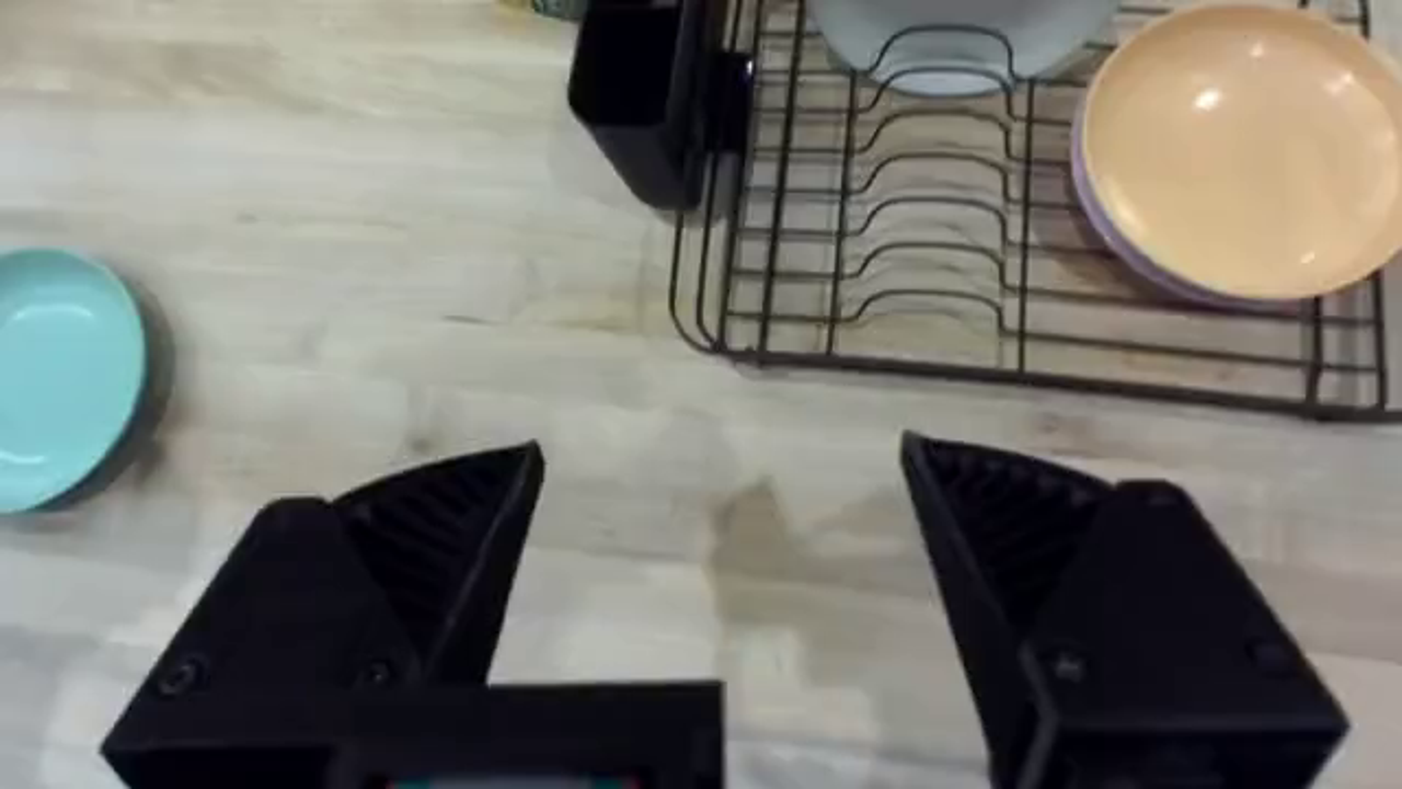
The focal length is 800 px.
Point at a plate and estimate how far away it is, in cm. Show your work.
Pixel: (64, 378)
Edges: (73, 255), (73, 485)
Apparent span = 485 − 255 = 230 px
True span ≈ 15.3 cm
Depth = focal length × true span / apparent span = 800 × 15.3 / 230 = 53.2 cm
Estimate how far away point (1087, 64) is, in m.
0.508
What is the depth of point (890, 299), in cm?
49.2
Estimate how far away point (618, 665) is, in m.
0.466
